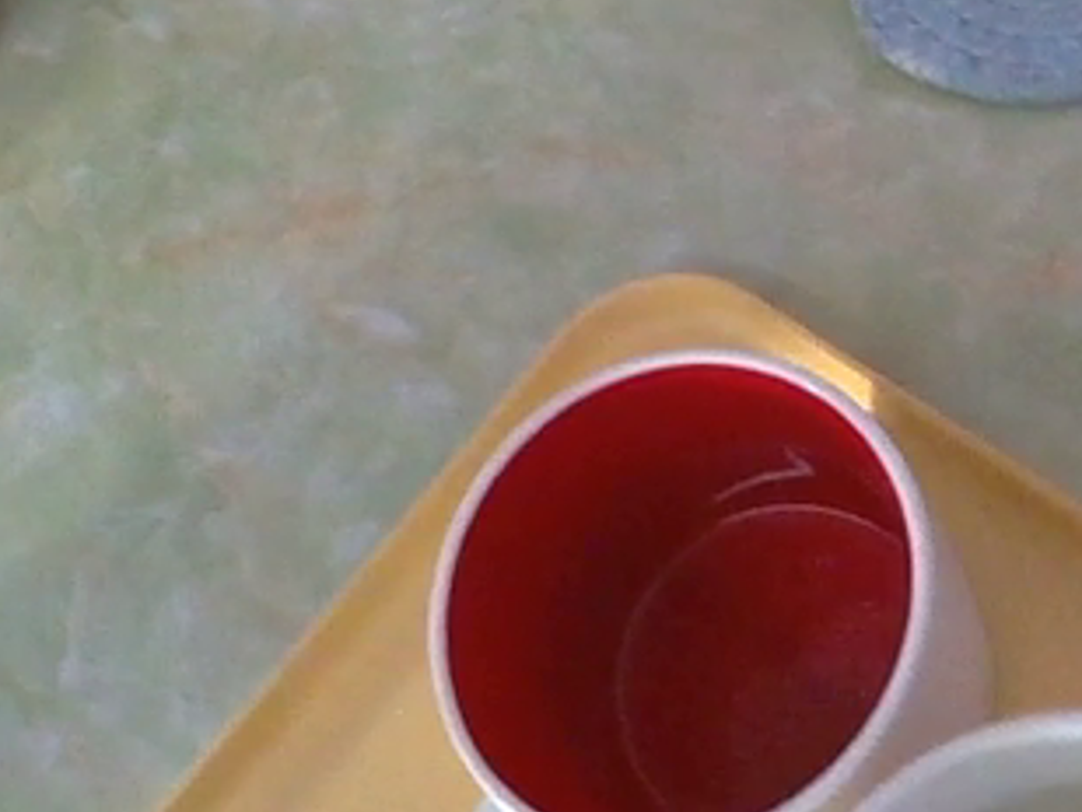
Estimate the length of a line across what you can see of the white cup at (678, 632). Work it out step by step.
True size ≈ 8.5 cm
Edges: (444, 716), (942, 539)
Apparent size = √((942 − 444)² + (716 − 539)²) = 529 px
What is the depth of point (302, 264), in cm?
38.5
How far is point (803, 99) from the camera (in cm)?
35.4
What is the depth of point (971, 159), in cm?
33.1
